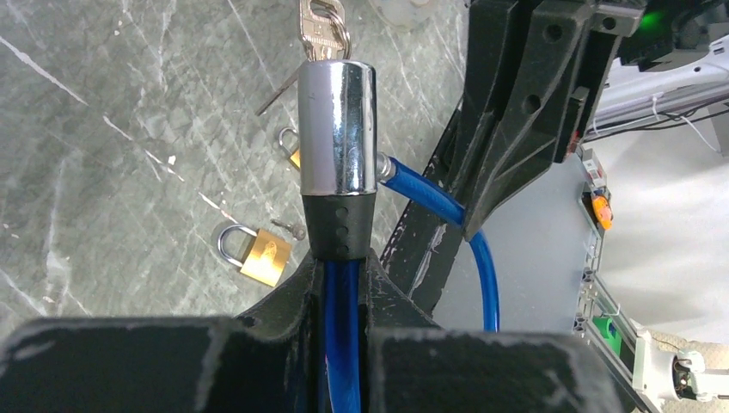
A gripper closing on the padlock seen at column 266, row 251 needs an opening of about 45 millimetres.
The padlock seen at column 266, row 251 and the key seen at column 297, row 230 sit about 51 millimetres from each other.
